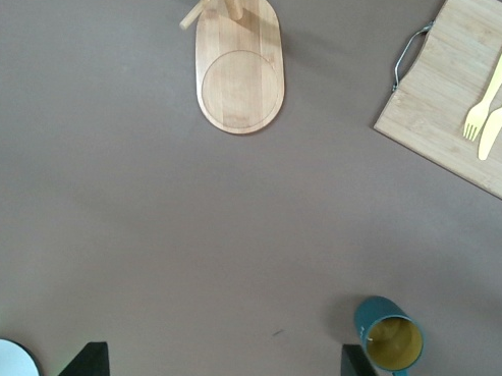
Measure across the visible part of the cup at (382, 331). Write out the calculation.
Real span ~ 11.2 cm
Edges: (356, 308), (415, 361)
Span in pixels = sqrt((415 - 356)**2 + (361 - 308)**2) = 79 px
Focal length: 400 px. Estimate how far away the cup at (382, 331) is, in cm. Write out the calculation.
Depth = focal length * real span / span in pixels = 400 * 11.2 / 79 = 56.7 cm
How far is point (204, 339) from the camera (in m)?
0.663
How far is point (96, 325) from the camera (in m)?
0.678
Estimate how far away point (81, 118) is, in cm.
65.1
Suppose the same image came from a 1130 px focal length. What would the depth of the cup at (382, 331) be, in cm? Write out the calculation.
Depth = focal length * real span / span in pixels = 1130 * 11.2 / 79 = 160.2 cm
